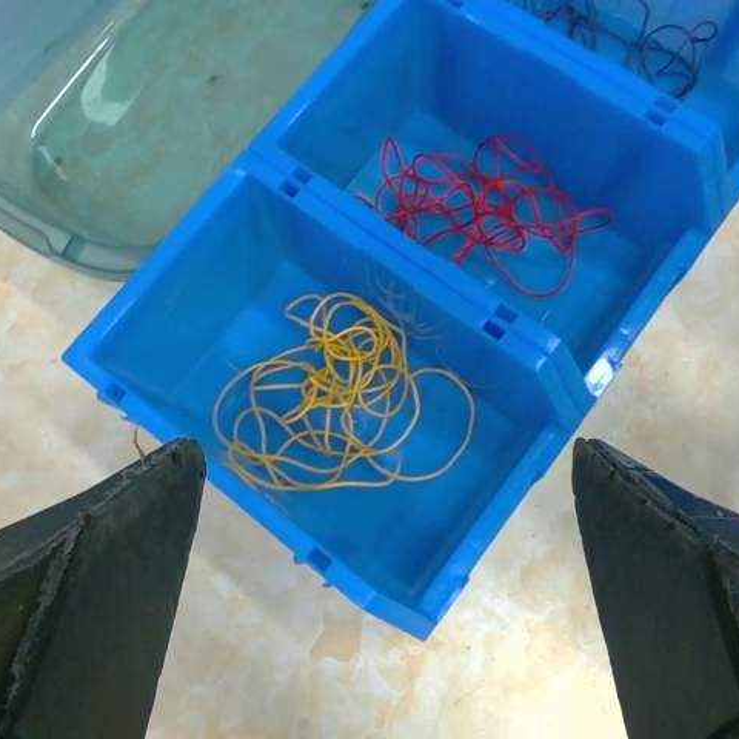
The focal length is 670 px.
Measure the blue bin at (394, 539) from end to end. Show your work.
Physical size ≈ 24.0 cm
Edges: (154, 255), (512, 512)
Size in pixels = sqrt((512 - 154)^2 + (512 - 255)^2) = 441 px
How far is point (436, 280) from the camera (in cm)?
34.4
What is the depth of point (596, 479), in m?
0.13
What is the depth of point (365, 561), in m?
0.39
